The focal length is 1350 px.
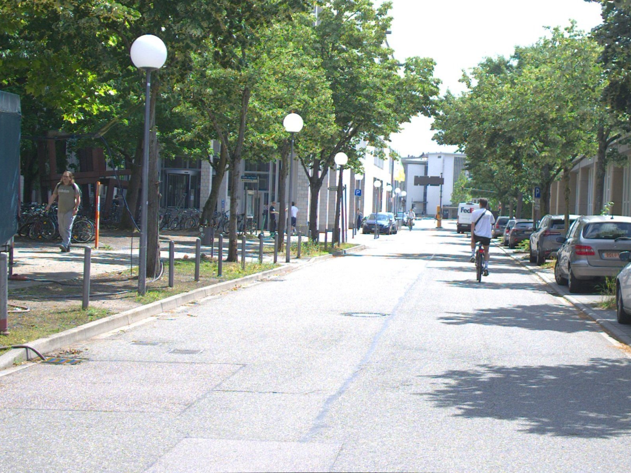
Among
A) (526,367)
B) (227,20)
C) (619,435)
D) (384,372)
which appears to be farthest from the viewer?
(227,20)

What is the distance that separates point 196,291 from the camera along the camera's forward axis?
72.9 ft

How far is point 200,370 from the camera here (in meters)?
13.3

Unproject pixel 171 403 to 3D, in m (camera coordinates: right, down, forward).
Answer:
(-1.18, 1.36, 11.09)

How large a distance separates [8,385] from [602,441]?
5285 mm

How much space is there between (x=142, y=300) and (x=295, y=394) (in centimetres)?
842

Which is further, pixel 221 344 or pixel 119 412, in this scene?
pixel 221 344

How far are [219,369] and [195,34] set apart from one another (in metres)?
9.49

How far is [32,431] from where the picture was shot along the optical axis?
9524 millimetres

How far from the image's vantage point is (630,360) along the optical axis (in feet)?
50.2

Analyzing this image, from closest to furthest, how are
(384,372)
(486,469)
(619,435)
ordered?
(486,469), (619,435), (384,372)

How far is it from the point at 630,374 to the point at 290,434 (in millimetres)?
5476

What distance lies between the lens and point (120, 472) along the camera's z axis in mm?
8038

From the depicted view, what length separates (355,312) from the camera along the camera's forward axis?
20927 mm

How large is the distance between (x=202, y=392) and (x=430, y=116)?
140 ft

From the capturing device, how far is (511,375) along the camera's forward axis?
13.6 m

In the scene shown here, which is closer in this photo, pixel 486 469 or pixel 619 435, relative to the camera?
pixel 486 469

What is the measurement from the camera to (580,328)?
19.7m

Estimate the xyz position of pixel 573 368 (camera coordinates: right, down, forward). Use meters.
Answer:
(2.75, 1.39, 14.36)

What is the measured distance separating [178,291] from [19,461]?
1357 centimetres

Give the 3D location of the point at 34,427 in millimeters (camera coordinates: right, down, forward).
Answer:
(-2024, 1365, 9764)

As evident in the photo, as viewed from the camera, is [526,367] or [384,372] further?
[526,367]

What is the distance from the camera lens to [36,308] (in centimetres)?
1751
